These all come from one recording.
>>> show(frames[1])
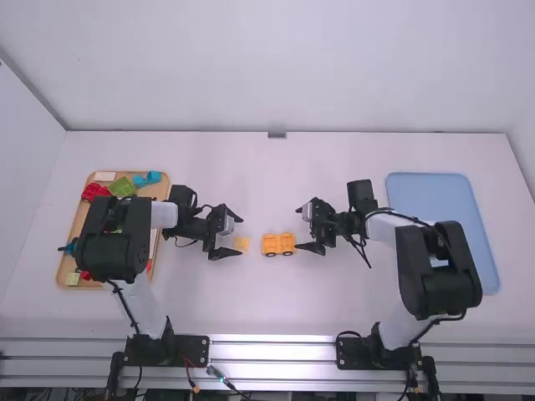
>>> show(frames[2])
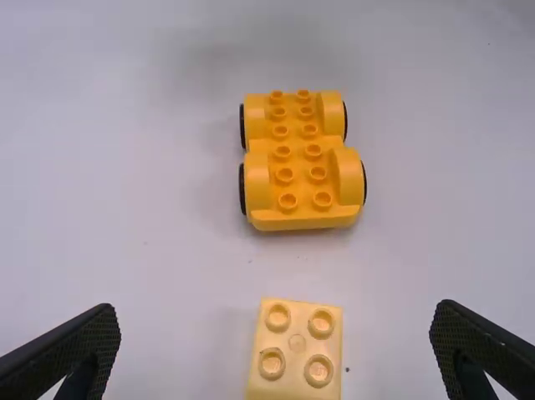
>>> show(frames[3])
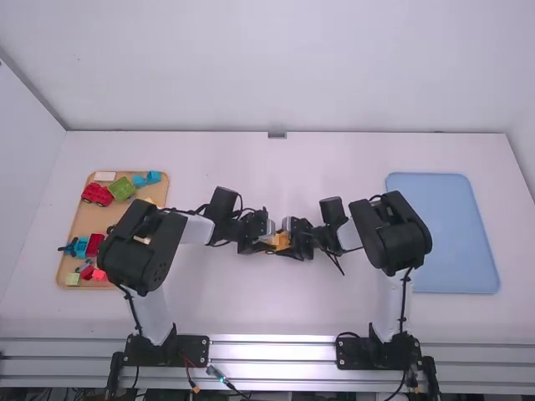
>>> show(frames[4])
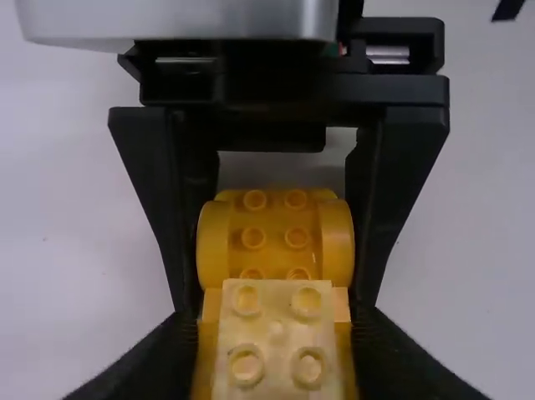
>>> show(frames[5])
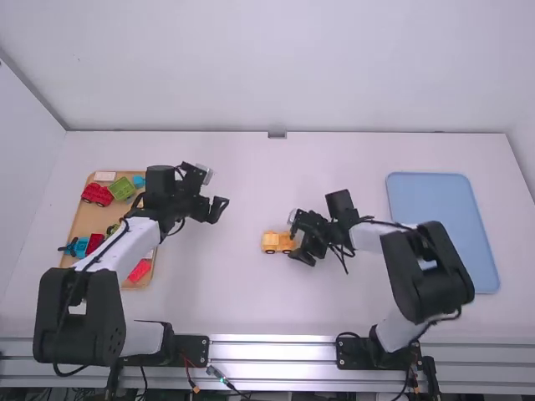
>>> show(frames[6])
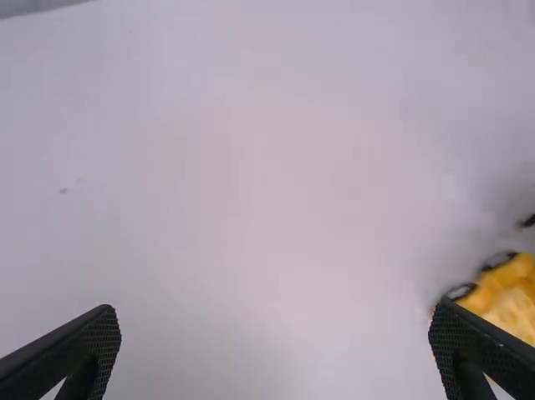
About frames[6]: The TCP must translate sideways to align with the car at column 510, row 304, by 15 centimetres to the right.
